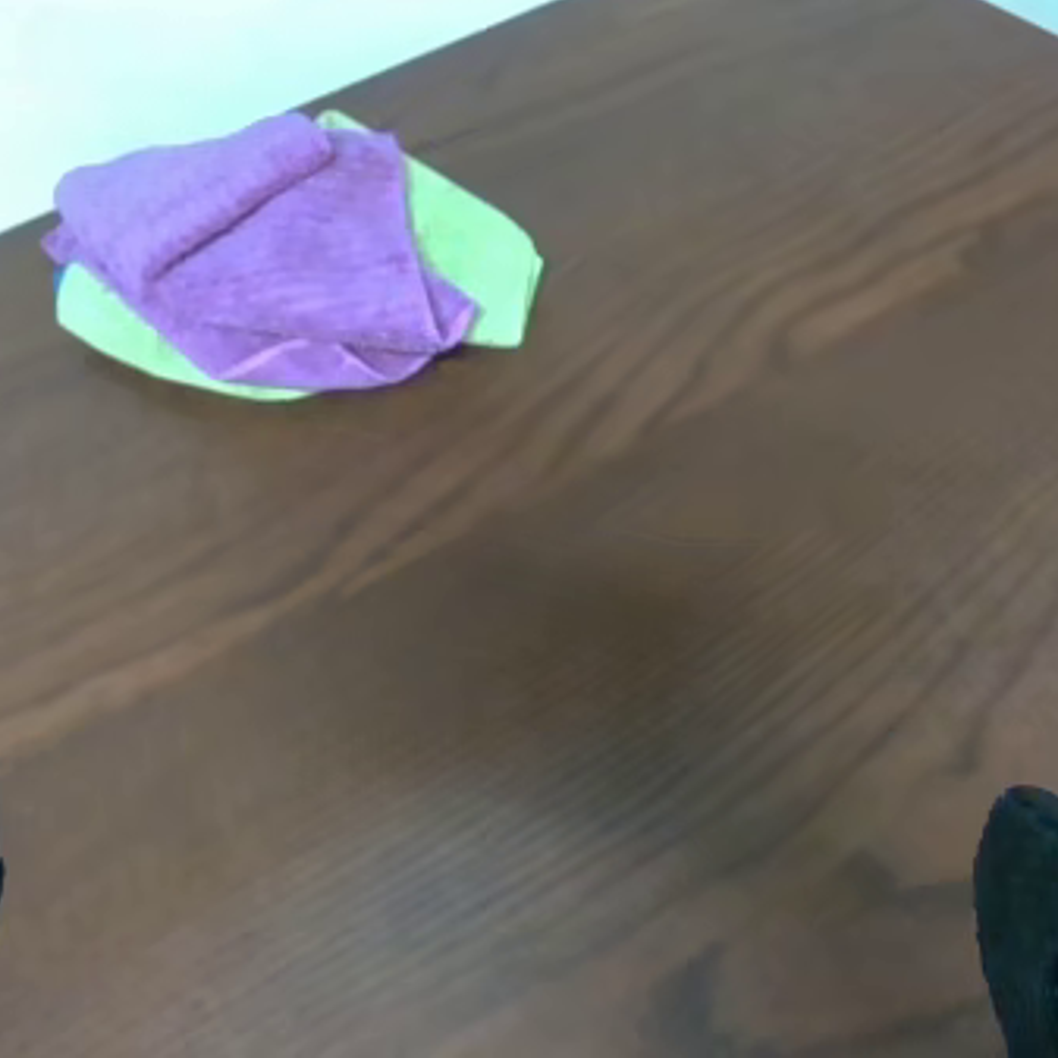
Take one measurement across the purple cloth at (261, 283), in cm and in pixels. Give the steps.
True size ~ 12.3 cm
Opposite edges: (226, 139), (288, 389)
Size in the image = sqrt((288 - 226)**2 + (389 - 139)**2) = 258 px
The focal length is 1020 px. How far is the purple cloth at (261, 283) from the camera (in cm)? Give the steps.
Distance from the camera = focal length * true size / size in the image = 1020 * 12.3 / 258 = 48.6 cm
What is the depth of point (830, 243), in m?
0.495
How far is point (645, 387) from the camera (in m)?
0.455
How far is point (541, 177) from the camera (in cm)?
55.9
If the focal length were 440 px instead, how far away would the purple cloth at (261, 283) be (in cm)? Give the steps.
Distance from the camera = focal length * true size / size in the image = 440 * 12.3 / 258 = 21.0 cm
